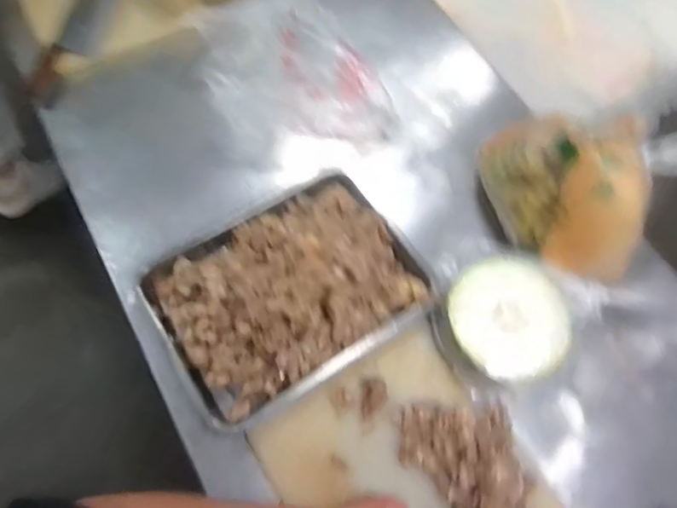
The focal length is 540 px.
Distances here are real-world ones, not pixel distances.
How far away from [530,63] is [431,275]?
58.1cm

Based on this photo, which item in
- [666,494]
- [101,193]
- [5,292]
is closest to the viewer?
[666,494]

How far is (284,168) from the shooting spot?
93.7 cm

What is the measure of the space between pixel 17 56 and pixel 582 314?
1103 mm

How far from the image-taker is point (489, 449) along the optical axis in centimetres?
70.3

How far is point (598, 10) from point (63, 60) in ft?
3.59

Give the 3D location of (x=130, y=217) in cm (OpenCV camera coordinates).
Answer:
(-34.2, -6.0, 88.6)

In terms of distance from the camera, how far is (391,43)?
3.457 ft

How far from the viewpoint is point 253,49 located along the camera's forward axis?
3.157ft

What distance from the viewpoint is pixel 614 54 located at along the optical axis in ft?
3.68

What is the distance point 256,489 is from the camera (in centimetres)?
72.3

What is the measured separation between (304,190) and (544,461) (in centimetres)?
53.3

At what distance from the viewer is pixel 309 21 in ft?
3.20

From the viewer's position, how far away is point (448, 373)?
2.507 feet

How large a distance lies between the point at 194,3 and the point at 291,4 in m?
0.19

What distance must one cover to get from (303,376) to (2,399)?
1.18 m

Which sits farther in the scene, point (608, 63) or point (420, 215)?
point (608, 63)

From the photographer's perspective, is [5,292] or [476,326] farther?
[5,292]

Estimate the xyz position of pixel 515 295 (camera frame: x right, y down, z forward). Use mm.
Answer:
(251, 59, 763)

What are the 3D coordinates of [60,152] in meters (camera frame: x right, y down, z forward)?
(-0.467, -0.171, 0.905)

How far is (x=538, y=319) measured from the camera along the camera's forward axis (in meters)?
0.76

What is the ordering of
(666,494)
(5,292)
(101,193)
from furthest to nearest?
(5,292) > (101,193) > (666,494)
